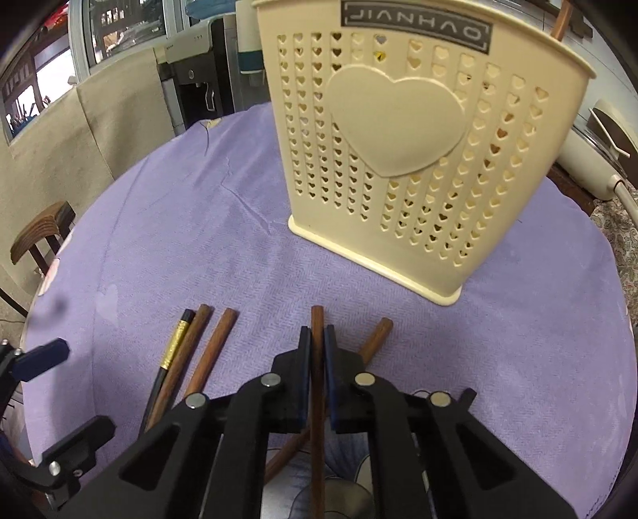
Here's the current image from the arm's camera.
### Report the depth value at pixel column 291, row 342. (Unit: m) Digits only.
0.130

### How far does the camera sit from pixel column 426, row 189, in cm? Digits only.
9.5

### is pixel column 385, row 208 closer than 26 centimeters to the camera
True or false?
True

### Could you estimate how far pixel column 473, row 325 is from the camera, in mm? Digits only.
130

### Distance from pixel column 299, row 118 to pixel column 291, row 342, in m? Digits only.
0.116

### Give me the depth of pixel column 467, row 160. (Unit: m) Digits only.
0.073

